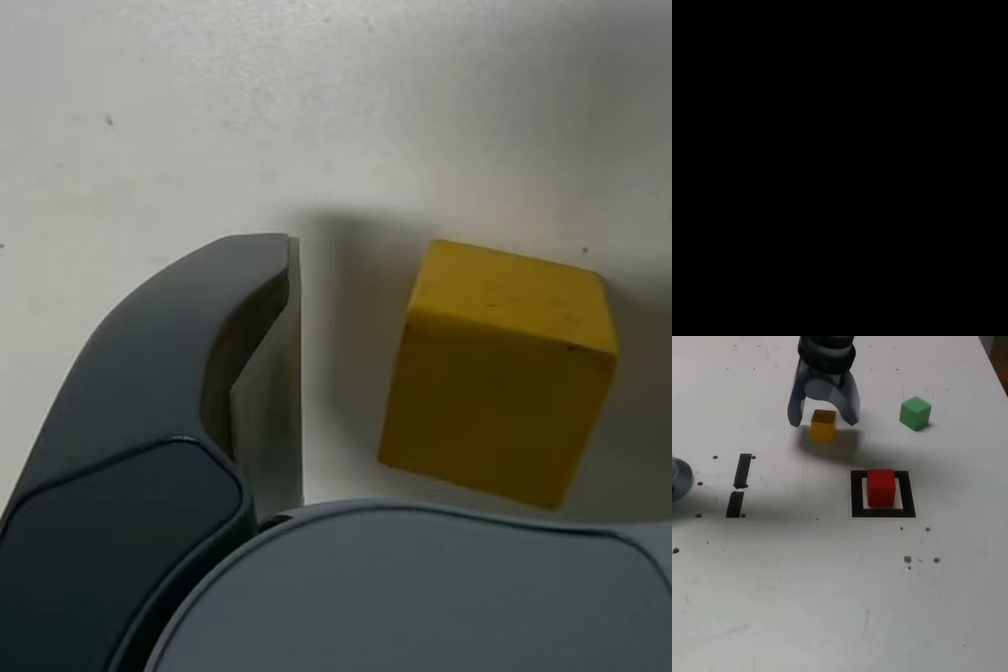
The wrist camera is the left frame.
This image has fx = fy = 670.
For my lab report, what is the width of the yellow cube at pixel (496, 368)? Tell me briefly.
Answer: The yellow cube at pixel (496, 368): about 3.8 centimeters.
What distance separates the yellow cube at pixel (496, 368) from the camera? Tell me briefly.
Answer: 12.2 centimeters from the camera.
